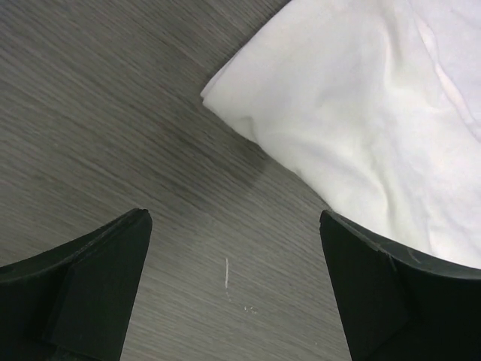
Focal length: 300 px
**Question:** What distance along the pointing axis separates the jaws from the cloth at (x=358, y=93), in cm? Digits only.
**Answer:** 8.4

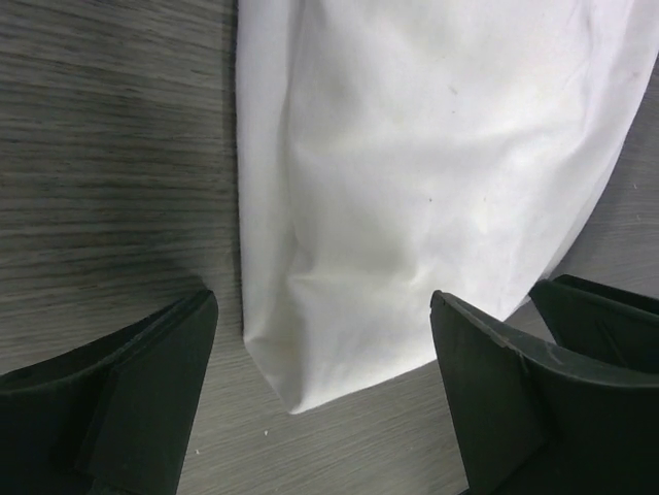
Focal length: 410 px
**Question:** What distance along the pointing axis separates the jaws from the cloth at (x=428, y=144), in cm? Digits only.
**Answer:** 4.5

